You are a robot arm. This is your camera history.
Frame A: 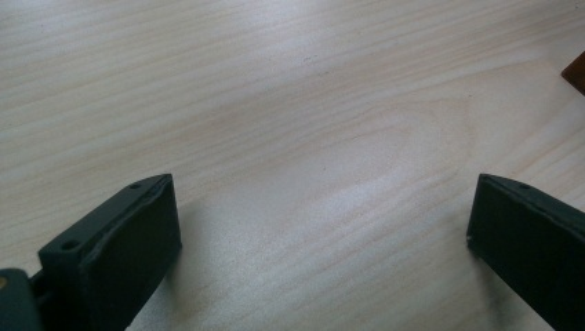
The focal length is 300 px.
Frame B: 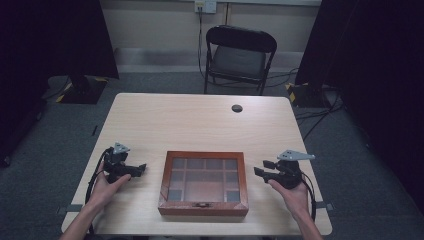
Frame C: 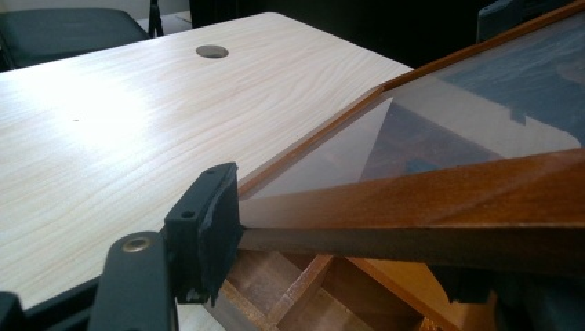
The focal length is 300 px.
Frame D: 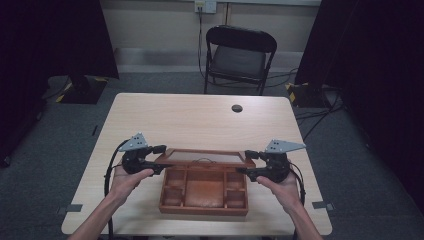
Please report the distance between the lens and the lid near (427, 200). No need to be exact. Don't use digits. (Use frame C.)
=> seven centimetres
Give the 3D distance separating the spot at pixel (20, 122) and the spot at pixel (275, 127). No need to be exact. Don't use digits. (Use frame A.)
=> ten centimetres
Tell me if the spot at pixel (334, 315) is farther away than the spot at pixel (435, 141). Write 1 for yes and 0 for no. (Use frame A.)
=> 0
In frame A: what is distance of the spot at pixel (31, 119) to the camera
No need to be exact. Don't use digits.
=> twelve centimetres
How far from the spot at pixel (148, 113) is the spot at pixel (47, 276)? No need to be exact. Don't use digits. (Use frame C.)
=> nineteen centimetres
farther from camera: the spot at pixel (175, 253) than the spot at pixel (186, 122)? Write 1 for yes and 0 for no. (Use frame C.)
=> 0
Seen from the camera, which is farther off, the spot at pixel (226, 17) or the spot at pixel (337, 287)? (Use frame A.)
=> the spot at pixel (226, 17)
